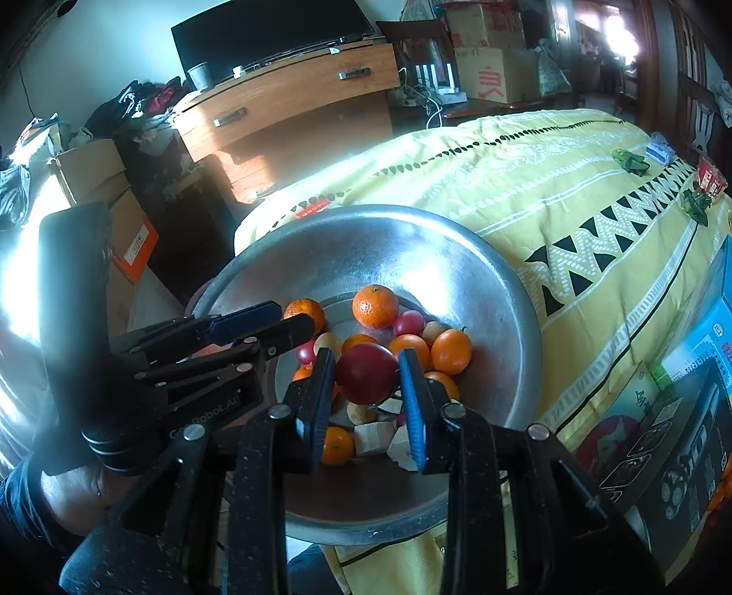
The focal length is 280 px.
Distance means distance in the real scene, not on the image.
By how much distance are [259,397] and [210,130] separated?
0.936 metres

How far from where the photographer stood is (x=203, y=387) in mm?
101

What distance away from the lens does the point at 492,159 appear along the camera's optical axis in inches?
18.49

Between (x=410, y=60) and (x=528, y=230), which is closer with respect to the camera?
(x=528, y=230)

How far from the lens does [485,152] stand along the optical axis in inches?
19.22

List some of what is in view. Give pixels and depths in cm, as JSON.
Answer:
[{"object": "metal bowl", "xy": [480, 275], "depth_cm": 22.1}]

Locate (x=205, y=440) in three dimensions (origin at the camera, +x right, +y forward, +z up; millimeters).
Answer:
(-45, 63, -43)

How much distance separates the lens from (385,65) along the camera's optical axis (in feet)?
2.477

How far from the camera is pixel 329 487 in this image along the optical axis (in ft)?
0.553

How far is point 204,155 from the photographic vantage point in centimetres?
75.2

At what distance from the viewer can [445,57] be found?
113.9 centimetres

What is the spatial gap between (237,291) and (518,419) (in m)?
0.264

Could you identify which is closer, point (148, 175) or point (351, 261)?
point (351, 261)

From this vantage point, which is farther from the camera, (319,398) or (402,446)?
(402,446)

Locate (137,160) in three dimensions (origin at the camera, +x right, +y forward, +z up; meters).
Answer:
(-0.904, 0.770, 0.527)

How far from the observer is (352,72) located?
2.421 feet

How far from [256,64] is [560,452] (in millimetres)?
1256

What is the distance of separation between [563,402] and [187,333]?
0.296 meters
